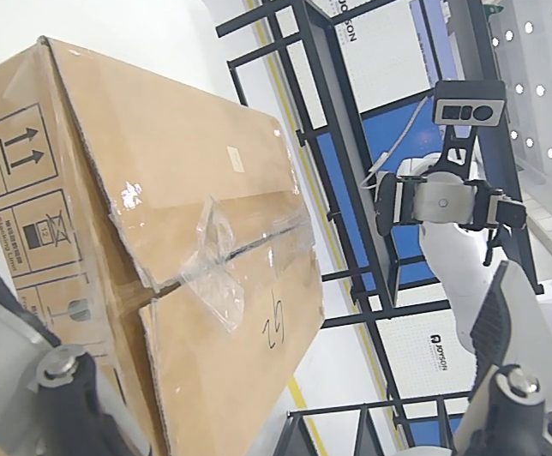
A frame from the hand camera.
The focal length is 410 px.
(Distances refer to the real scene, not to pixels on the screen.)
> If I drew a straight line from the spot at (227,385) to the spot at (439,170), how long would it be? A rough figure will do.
14 inches
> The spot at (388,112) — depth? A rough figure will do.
111 inches
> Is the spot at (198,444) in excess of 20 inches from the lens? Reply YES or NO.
NO
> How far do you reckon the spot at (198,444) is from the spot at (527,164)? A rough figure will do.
260 inches
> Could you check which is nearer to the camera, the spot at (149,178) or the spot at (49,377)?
The spot at (49,377)
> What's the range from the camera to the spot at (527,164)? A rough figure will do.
222 inches
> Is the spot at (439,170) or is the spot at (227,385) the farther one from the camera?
The spot at (439,170)
